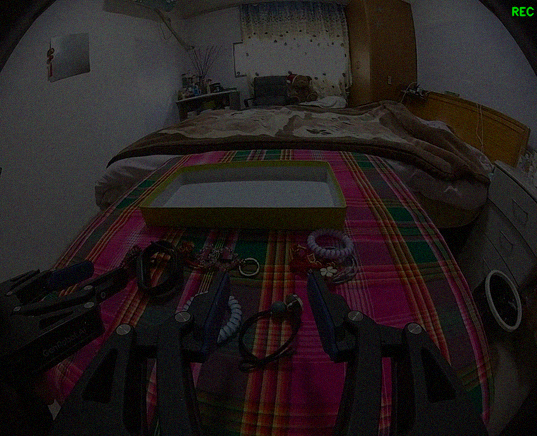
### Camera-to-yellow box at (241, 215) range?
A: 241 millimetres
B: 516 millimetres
A: 241 millimetres

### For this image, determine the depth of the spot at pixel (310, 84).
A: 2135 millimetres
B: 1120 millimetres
A: 2135 millimetres

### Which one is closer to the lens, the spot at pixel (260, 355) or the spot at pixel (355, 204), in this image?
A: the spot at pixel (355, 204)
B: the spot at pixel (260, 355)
B: the spot at pixel (260, 355)

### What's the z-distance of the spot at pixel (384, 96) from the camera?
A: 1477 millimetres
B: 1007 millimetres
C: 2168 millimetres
A: 1477 millimetres

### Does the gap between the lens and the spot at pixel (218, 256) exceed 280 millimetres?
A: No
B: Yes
A: No

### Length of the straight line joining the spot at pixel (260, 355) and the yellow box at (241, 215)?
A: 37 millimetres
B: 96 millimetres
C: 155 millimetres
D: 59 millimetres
C: 155 millimetres

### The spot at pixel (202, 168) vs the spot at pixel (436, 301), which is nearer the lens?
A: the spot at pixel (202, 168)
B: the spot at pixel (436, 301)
B: the spot at pixel (436, 301)

